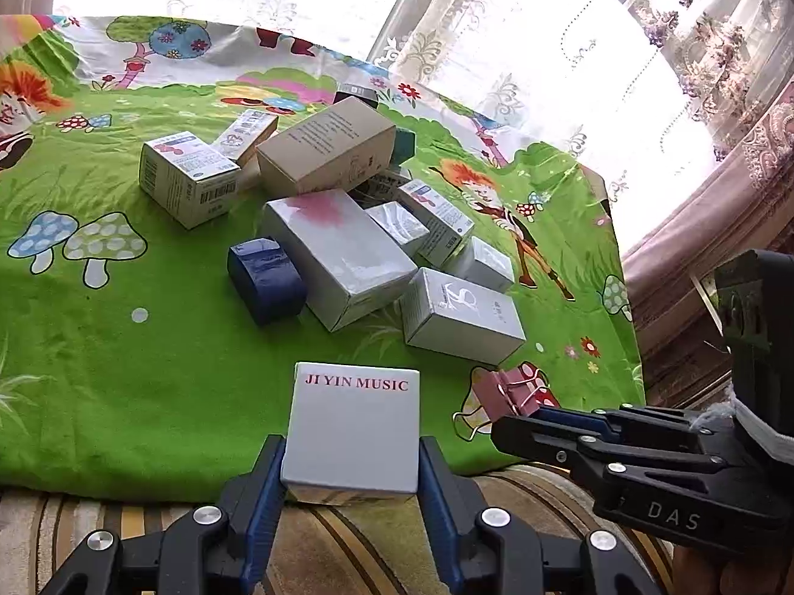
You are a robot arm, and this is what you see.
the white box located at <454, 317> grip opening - 0.053 metres
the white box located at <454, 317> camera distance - 0.226 metres
